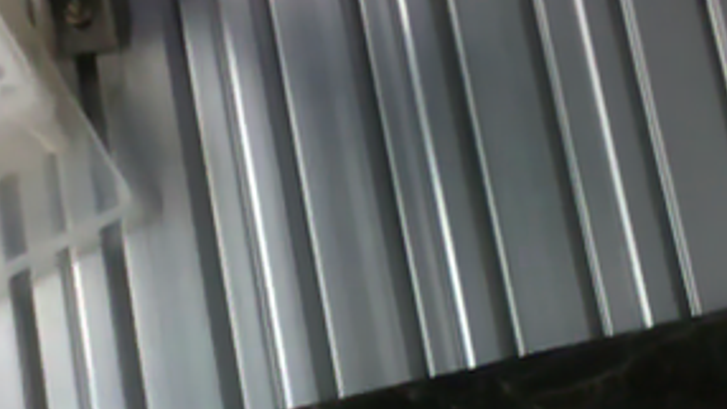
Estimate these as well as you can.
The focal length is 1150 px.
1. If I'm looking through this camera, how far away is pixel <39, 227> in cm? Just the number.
48.8
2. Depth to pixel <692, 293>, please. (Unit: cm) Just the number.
50.5
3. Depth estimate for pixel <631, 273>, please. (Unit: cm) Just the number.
50.6
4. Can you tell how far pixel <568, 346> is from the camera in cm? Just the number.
49.5
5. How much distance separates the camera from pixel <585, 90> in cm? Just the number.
52.0
